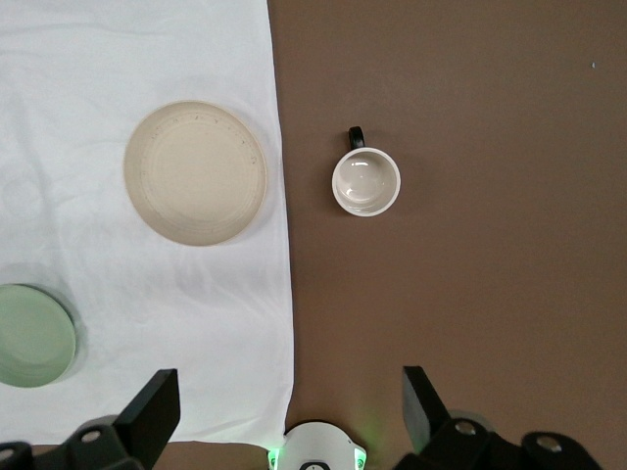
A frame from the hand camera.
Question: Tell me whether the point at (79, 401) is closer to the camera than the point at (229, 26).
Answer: no

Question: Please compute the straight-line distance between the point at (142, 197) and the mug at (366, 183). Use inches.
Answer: 14.2 in

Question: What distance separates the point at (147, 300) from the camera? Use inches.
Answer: 26.1 in

